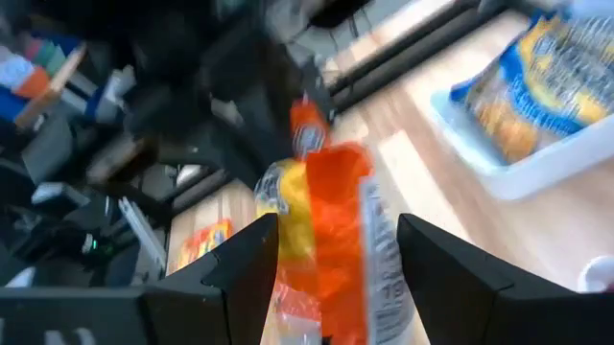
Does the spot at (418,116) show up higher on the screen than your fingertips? Yes.
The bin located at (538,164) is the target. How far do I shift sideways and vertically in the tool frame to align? Right by 0.193 m, down by 0.032 m.
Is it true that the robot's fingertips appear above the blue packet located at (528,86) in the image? No.
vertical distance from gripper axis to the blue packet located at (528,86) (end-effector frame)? Up by 0.030 m.
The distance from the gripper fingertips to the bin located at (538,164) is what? ~0.256 m.
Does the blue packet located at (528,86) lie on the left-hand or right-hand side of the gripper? Right.
